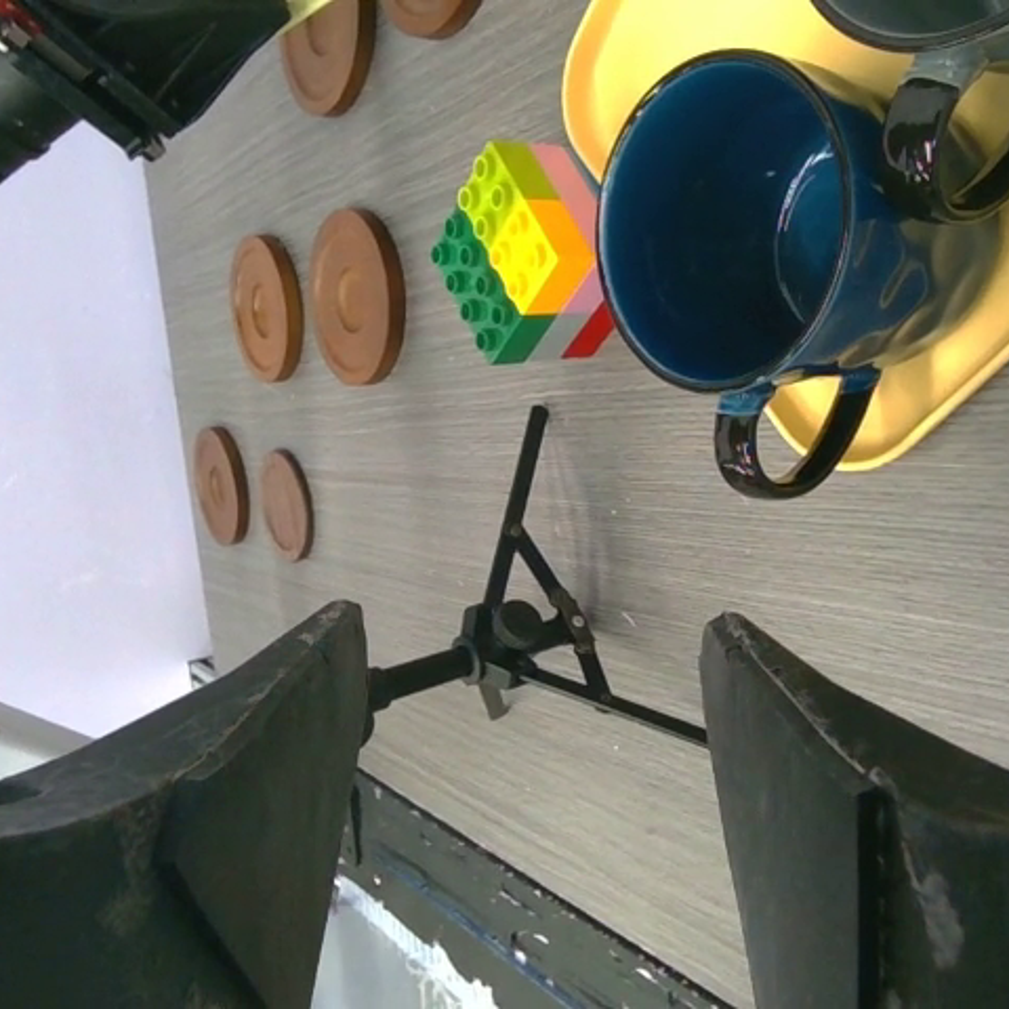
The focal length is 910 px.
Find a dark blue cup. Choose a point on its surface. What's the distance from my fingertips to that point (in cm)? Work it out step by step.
Where the fingertips would meet: at (532, 626), depth ≈ 14.9 cm
Dark blue cup: at (780, 282), depth ≈ 30.6 cm
Forward = object depth − fingertip depth = 30.6 − 14.9 = 15.7 cm
Right of the fingertips ≈ 8.1 cm
Down from the fingertips ≈ -9.7 cm
Distance = √(forward² + right² + down²) = √(15.7² + 8.1² + (-9.7)²) = 20.2 cm
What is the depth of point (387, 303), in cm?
53.7
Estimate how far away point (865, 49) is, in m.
0.289
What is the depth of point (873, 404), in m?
0.307
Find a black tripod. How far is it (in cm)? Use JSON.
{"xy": [507, 635], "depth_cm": 39.7}
